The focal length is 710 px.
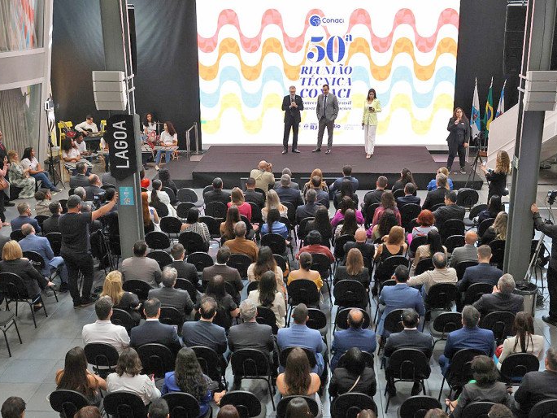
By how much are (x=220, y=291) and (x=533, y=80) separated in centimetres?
462

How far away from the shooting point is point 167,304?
8185 mm

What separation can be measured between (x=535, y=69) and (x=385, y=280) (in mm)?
3347

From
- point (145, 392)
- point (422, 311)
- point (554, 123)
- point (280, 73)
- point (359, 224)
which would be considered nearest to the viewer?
point (145, 392)

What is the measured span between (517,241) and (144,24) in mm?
13636

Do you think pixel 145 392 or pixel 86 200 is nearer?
pixel 145 392

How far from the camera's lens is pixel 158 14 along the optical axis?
19741 mm

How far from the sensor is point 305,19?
19319 mm

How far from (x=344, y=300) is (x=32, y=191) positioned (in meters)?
10.1

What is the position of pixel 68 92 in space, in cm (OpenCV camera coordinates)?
(-608, -338, 2075)

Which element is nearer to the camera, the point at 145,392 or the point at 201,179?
the point at 145,392

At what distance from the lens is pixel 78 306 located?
1035 cm

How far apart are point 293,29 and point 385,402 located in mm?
13662

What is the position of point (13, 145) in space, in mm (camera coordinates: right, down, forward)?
(-6625, -1576, 17917)

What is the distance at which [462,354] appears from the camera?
23.3ft

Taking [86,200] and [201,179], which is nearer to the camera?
[86,200]

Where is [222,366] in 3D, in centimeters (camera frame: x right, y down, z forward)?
(-58, 163, 737)

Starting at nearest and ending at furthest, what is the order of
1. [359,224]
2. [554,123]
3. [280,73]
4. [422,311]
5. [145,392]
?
[145,392], [422,311], [359,224], [554,123], [280,73]

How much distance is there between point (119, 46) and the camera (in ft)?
31.8

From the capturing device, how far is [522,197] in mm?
9544

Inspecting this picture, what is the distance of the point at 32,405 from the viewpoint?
7.78 m

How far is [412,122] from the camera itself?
19.9 metres

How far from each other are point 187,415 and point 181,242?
4.42 metres
